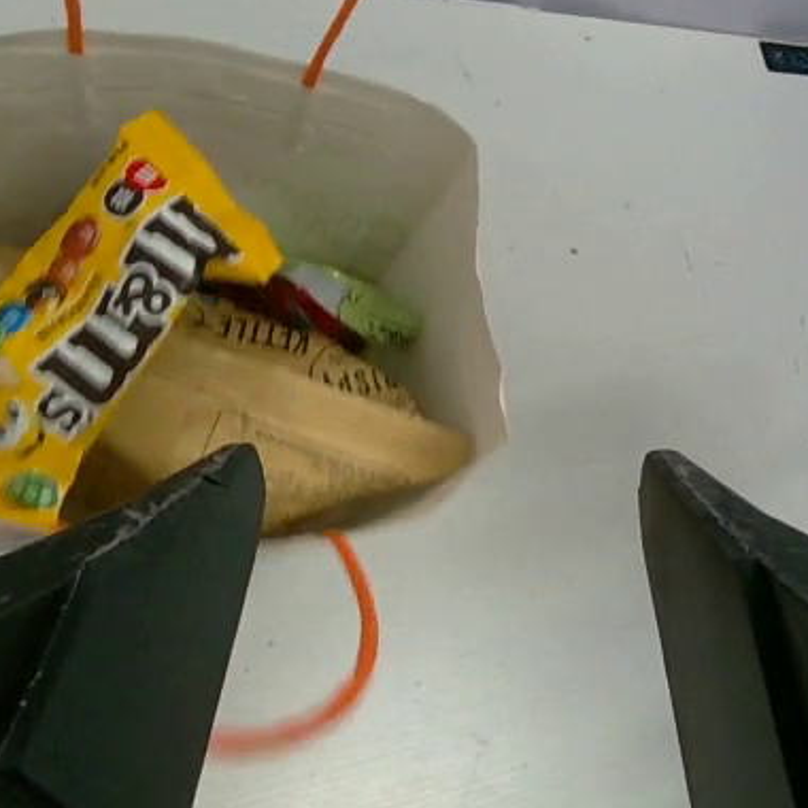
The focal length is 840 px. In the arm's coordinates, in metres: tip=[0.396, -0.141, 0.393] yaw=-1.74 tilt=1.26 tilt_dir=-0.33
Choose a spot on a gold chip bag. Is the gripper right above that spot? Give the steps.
Gold chip bag: at (271, 426)
Where the gripper would land: (173, 597)
Offset right in the image ≈ -0.001 m
Offset up in the image ≈ 0.044 m
Image right, in the arm's axes = (cos(yaw), sin(yaw)) = (cos(-1.74), sin(-1.74)) = (-0.168, -0.986)
Image up, in the arm's axes = (-sin(yaw), cos(yaw)) = (0.986, -0.168)
Move = offset right × image right + offset up × image up = -0.001 × (-0.168, -0.986) + 0.044 × (0.986, -0.168) = (0.044, -0.006) m
Target = tip + move = (0.396, -0.141) + (0.044, -0.006) = (0.440, -0.147) m
Length of the move = √(0.044² + (-0.006)²) = 0.044 m
Lined up (within 0.02 m)? 0.044 ≥ 0.02, so no
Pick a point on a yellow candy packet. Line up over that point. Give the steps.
Yellow candy packet: at (71, 311)
Where the gripper would land: (173, 597)
Offset right in the image ≈ -0.069 m
Offset up in the image ≈ 0.063 m
Image right, in the arm's axes = (cos(yaw), sin(yaw)) = (cos(-1.74), sin(-1.74)) = (-0.168, -0.986)
Image up, in the arm's axes = (-sin(yaw), cos(yaw)) = (0.986, -0.168)
Move = offset right × image right + offset up × image up = -0.069 × (-0.168, -0.986) + 0.063 × (0.986, -0.168) = (0.074, 0.057) m
Target = tip + move = (0.396, -0.141) + (0.074, 0.057) = (0.470, -0.084) m
Length of the move = √(0.074² + 0.057²) = 0.093 m
Lined up before moving (within 0.02 m)? 0.093 ≥ 0.02, so no
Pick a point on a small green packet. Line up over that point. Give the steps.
Small green packet: at (360, 307)
Where the gripper would land: (173, 597)
Offset right in the image ≈ 0.036 m
Offset up in the image ≈ 0.107 m
Image right, in the arm's axes = (cos(yaw), sin(yaw)) = (cos(-1.74), sin(-1.74)) = (-0.168, -0.986)
Image up, in the arm's axes = (-sin(yaw), cos(yaw)) = (0.986, -0.168)
Move = offset right × image right + offset up × image up = 0.036 × (-0.168, -0.986) + 0.107 × (0.986, -0.168) = (0.099, -0.053) m
Target = tip + move = (0.396, -0.141) + (0.099, -0.053) = (0.495, -0.194) m
Length of the move = √(0.099² + (-0.053)²) = 0.112 m
Lined up before moving (within 0.02 m)? 0.112 ≥ 0.02, so no
